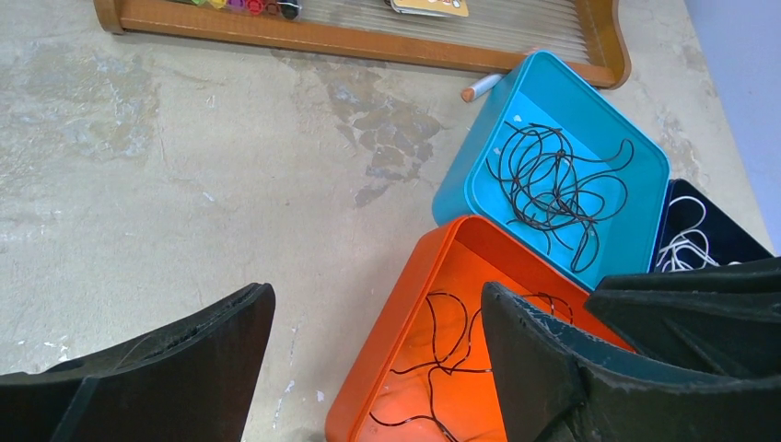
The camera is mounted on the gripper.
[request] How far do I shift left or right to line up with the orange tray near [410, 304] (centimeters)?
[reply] Right by 1.7 centimeters.
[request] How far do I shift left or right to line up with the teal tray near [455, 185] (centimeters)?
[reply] Right by 5.4 centimeters.
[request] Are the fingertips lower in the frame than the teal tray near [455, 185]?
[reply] Yes.
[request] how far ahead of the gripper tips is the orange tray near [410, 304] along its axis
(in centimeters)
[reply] 5.5 centimeters.
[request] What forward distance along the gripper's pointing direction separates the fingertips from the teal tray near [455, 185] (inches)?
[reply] 6.0 inches.
